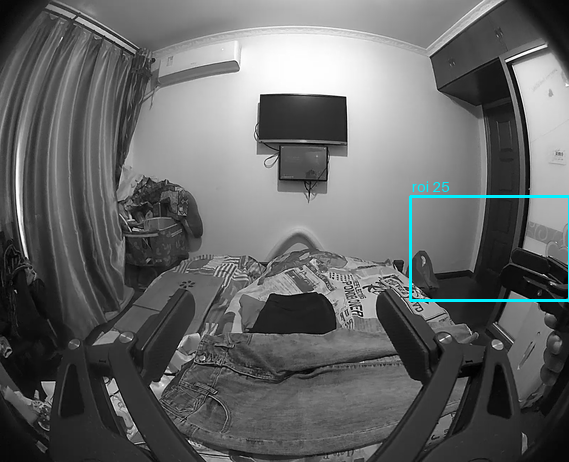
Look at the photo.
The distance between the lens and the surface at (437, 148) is 5.4 feet.
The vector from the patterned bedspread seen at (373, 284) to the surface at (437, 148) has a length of 5.7 feet.
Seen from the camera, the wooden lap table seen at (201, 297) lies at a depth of 2.8 feet.
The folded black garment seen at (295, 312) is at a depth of 2.1 feet.
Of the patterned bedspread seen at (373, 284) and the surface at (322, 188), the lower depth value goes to the patterned bedspread seen at (373, 284).
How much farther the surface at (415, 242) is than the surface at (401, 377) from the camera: 5.2 feet.
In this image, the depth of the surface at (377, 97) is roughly 5.2 feet.
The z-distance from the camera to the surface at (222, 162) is 5.9 feet.
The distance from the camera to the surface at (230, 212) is 6.1 feet.
